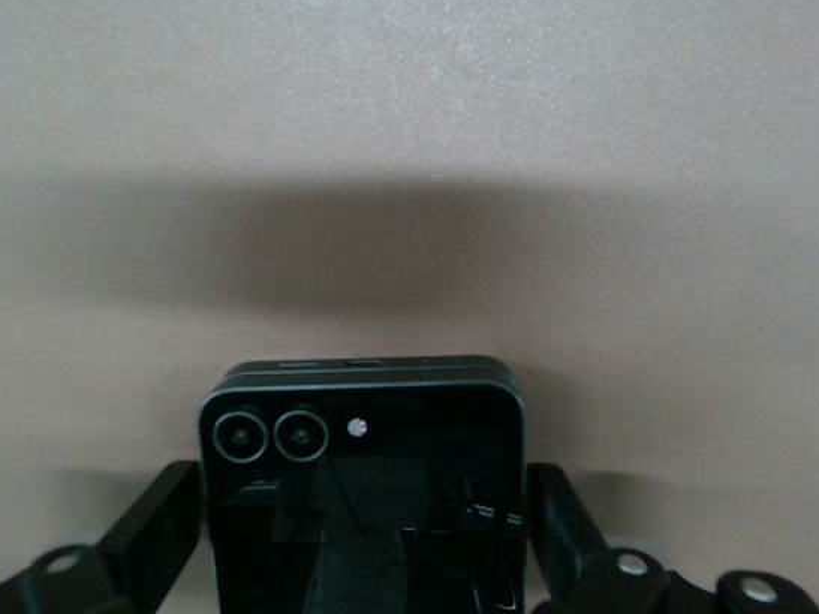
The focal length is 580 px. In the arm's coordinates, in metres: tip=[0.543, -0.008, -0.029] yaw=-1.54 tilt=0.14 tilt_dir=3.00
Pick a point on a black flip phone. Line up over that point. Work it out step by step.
Black flip phone: pixel (364, 479)
Where the gripper would land: (363, 480)
Offset right in the image: about 0.003 m
Offset up in the image: about 0.021 m
Image right, in the arm's axes = (cos(yaw), sin(yaw)) = (cos(-1.54), sin(-1.54)) = (0.031, -1.000)
Image up, in the arm's axes = (-sin(yaw), cos(yaw)) = (1.000, 0.031)
Move = offset right * image right + offset up * image up = 0.003 * (0.031, -1.000) + 0.021 * (1.000, 0.031) = (0.021, -0.002) m
Goal = tip + move = (0.543, -0.008) + (0.021, -0.002) = (0.564, -0.010) m
Distance to move = sqrt(0.021^2 + (-0.002)^2) = 0.021 m
Lined up before moving (within 0.02 m)? 0.021 >= 0.02, so no
